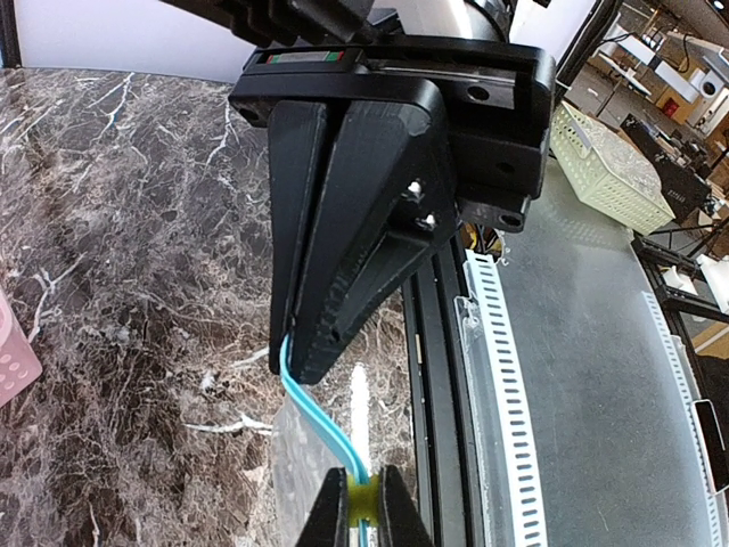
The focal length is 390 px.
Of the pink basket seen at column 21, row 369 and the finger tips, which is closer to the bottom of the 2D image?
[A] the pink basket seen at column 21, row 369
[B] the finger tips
B
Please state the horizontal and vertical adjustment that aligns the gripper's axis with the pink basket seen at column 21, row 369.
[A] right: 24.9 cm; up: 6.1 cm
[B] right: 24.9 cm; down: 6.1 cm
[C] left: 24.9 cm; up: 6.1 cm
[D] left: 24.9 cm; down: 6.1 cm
D
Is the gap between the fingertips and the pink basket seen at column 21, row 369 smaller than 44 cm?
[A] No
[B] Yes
B
